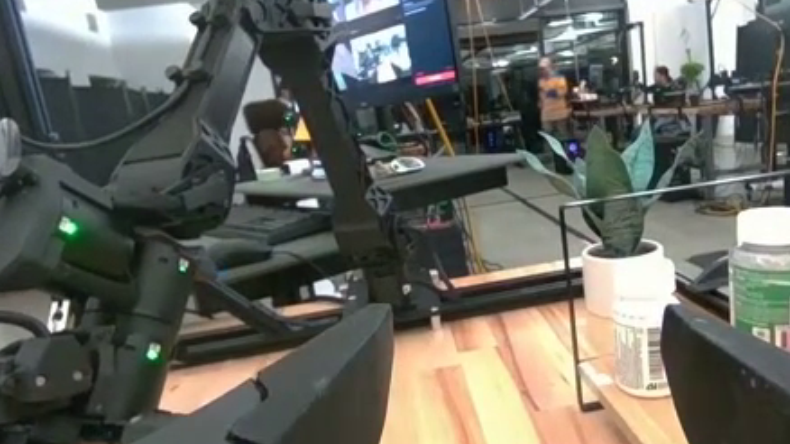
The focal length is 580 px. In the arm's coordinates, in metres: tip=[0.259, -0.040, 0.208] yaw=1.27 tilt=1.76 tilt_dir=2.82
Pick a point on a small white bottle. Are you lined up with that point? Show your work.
Small white bottle: at (646, 300)
Going straight down, the gripper lands: below the image
Gap right in the image ≈ 0.095 m
Gap up in the image ≈ 0.288 m
Image right, in the arm's axes = (cos(yaw), sin(yaw)) = (cos(1.27), sin(1.27)) = (0.296, 0.955)
Image up, in the arm's axes = (-sin(yaw), cos(yaw)) = (-0.955, 0.296)
Move = gap right × image right + gap up × image up = 0.095 × (0.296, 0.955) + 0.288 × (-0.955, 0.296) = (-0.247, 0.176) m
Goal = tip + move = (0.259, -0.040) + (-0.247, 0.176) = (0.012, 0.136) m
Length of the move = √((-0.247)² + 0.176²) = 0.303 m
Lined up (within 0.02 m)? 0.303 ≥ 0.02, so no
